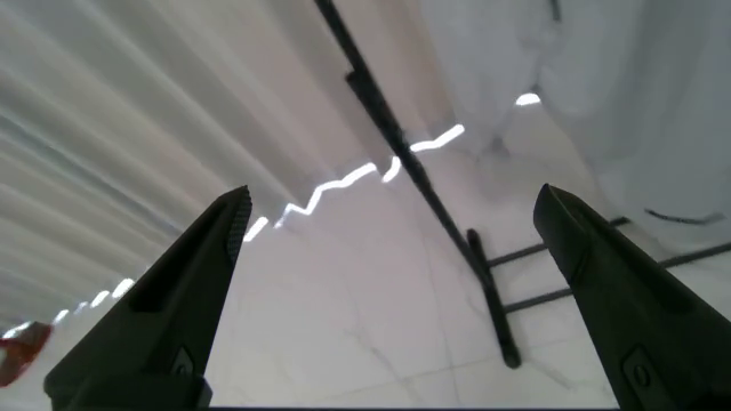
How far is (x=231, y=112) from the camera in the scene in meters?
1.235

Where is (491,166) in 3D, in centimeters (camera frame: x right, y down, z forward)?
(42.3, -13.9, 121.6)

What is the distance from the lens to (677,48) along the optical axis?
40.0cm

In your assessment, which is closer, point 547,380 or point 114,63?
point 547,380

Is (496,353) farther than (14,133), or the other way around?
(14,133)

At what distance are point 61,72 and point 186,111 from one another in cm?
33.9

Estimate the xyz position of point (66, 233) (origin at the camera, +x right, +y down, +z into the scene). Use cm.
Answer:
(-122.5, 10.4, 150.1)

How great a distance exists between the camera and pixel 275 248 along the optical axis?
1486 mm

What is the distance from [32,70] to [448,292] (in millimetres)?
1324

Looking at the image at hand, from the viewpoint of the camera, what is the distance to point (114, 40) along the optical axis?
100.9 cm

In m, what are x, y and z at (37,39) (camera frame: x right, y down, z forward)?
(-0.875, -0.455, 0.972)

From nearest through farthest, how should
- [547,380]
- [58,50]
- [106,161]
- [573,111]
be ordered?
[573,111]
[547,380]
[58,50]
[106,161]

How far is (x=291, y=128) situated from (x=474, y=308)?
860mm

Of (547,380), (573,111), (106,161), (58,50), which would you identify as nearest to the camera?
(573,111)

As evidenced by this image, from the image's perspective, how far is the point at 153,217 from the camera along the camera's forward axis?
146.4 centimetres

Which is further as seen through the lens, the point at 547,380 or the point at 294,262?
the point at 294,262

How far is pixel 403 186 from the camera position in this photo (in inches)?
53.37

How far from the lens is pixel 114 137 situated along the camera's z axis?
1209 mm

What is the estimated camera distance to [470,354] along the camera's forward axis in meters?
0.893

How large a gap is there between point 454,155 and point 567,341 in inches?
28.26

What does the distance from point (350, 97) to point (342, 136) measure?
6.68 inches

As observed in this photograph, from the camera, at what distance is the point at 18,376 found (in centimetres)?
190.9
